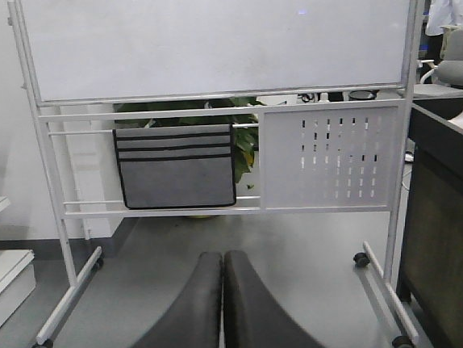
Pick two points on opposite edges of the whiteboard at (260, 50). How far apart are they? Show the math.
Physical size ≈ 115.2 cm
Endpoints: (27, 50), (404, 50)
Size in the image = 404 - 27 = 377 px
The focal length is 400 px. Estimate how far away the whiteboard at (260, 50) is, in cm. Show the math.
Distance = focal length · physical size / size in the image = 400 · 115.2 / 377 = 122.2 cm
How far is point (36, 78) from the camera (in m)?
1.298
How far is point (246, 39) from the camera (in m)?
1.204
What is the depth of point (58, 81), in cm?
129.4
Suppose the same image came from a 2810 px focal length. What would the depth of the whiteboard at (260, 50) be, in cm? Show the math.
Distance = focal length · physical size / size in the image = 2810 · 115.2 / 377 = 858.7 cm
